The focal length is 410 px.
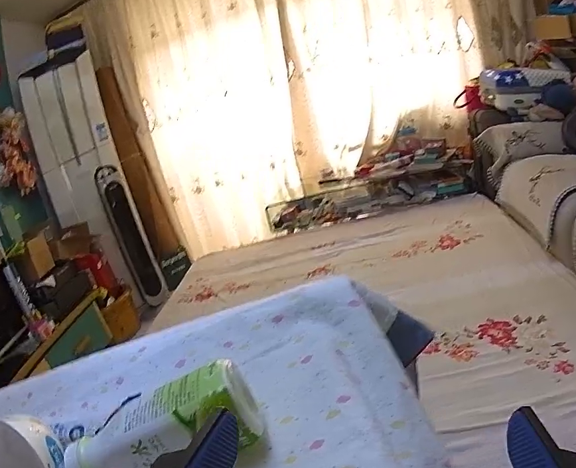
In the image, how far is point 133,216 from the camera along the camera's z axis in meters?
2.369

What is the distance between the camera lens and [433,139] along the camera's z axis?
242.3 cm

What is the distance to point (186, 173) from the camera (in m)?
2.822

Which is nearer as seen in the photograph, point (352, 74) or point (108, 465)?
point (108, 465)

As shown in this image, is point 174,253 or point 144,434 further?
point 174,253

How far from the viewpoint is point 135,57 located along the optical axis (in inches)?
101.75

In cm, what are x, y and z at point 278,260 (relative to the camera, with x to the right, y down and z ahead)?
(-5.0, 13.8, 212.7)

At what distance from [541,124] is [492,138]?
0.266 m

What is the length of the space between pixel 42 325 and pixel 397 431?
6.416ft

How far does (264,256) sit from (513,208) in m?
1.323

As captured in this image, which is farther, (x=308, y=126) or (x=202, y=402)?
(x=308, y=126)

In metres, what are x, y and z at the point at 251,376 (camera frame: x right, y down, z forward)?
(-0.032, 0.111, 0.312)

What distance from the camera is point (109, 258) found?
7.936 feet

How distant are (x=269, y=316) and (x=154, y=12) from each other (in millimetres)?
2841

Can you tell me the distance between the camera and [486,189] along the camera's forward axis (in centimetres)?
213.2

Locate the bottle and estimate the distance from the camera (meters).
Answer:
(163, 424), 0.223 meters

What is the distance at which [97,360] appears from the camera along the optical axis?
0.384 meters

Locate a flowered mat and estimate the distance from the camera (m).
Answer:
(476, 298), 1.222 m

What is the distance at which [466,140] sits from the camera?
2.446 m
